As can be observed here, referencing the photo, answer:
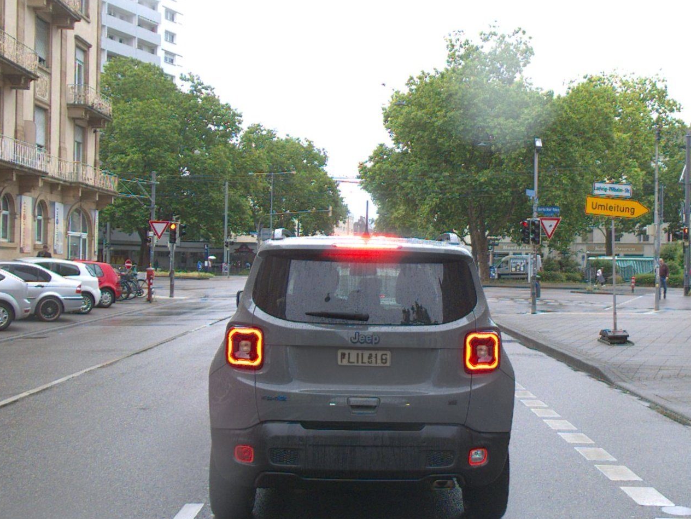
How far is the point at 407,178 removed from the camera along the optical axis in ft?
235

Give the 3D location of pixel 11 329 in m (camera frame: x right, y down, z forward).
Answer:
(-7.62, 1.52, 20.88)

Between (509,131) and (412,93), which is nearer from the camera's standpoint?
(509,131)

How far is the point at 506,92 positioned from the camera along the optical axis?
7238 centimetres

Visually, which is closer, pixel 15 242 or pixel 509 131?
pixel 15 242

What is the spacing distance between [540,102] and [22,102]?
44.0 meters

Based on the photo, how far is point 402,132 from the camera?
249ft

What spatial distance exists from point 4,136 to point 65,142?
22.6 ft

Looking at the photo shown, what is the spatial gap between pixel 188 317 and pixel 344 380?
861 inches

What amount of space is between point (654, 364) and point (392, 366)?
9235mm

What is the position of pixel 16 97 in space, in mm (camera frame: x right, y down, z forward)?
(-13102, -6135, 36350)

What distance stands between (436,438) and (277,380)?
90cm

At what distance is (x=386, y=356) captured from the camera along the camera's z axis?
4.76 meters

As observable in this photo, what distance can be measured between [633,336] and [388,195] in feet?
203

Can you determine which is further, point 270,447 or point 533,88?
point 533,88

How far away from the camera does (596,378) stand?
1240cm

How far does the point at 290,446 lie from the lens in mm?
4779

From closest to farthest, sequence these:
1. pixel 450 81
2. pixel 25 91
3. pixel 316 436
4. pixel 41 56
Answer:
pixel 316 436 → pixel 25 91 → pixel 41 56 → pixel 450 81

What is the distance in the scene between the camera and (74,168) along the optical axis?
135 ft

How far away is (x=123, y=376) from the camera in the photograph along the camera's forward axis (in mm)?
12342

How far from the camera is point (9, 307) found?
2042cm

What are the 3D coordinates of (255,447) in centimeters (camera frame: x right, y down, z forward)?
(-47, 93, 467)

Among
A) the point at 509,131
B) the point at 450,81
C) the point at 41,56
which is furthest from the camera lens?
the point at 450,81
